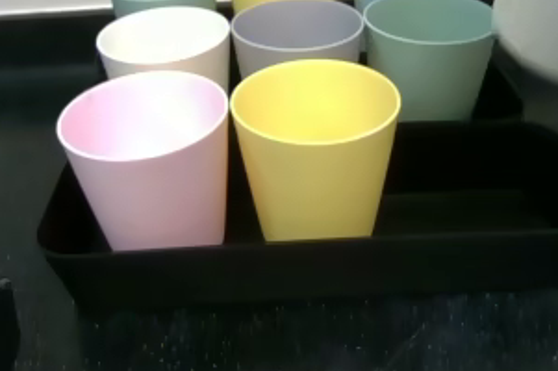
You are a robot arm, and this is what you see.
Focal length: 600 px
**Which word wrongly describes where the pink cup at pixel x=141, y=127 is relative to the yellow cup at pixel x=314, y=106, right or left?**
right

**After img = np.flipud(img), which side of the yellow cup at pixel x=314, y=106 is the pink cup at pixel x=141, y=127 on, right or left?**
left

